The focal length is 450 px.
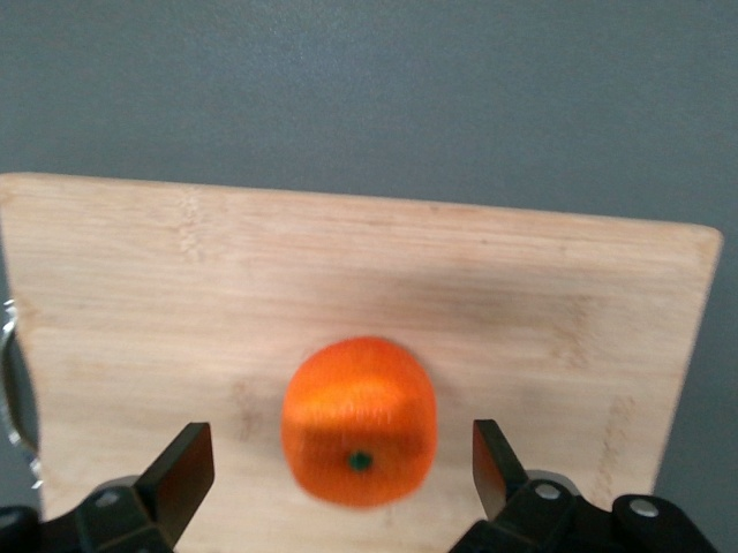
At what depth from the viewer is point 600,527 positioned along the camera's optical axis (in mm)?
99

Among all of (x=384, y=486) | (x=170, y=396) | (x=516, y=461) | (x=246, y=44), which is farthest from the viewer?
(x=170, y=396)

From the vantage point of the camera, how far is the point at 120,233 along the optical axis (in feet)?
0.680

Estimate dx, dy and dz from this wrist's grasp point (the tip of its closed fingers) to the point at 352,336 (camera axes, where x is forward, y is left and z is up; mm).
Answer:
(50, -1, 36)

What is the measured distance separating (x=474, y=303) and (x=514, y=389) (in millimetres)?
49

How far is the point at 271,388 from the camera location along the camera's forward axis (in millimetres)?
224

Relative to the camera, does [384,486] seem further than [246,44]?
No

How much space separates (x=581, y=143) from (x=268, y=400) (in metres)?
0.194

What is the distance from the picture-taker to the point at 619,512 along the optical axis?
96mm

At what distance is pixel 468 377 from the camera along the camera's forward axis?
0.217 m

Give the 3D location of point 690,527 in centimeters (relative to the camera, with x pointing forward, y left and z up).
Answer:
(9.2, -6.6, -5.1)

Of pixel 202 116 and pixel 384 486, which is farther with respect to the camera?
pixel 202 116

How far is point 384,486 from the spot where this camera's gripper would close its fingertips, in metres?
0.026

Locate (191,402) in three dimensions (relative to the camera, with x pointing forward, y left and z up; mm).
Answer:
(229, 93, -62)

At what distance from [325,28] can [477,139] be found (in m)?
0.083

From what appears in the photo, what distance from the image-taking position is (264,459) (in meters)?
0.236

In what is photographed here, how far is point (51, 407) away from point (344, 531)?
17.1 centimetres

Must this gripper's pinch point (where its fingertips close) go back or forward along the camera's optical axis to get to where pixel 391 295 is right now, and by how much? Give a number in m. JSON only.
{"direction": "forward", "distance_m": 0.044}

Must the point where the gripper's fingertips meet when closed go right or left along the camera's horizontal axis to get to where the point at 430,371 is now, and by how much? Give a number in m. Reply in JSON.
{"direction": "right", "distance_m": 0.039}

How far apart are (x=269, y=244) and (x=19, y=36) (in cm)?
14.5

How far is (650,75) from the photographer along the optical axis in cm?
19.3

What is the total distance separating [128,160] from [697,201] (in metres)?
0.268

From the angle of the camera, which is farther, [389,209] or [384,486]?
[389,209]

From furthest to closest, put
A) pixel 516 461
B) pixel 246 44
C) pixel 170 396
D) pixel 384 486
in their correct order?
pixel 170 396
pixel 246 44
pixel 384 486
pixel 516 461

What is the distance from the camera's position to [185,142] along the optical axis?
20.8cm

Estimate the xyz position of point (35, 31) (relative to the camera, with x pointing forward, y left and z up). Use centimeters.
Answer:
(19.9, 15.1, 11.2)

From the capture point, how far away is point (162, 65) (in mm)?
200
